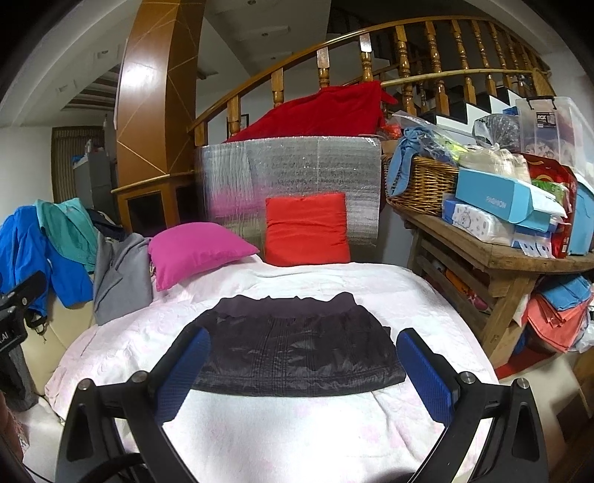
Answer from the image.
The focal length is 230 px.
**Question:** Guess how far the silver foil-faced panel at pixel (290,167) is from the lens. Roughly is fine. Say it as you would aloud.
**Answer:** one hundred ten centimetres

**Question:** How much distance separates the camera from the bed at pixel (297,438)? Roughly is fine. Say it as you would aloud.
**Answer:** thirty-one centimetres

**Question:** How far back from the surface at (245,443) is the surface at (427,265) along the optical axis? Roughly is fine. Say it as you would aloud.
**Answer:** eighty-four centimetres

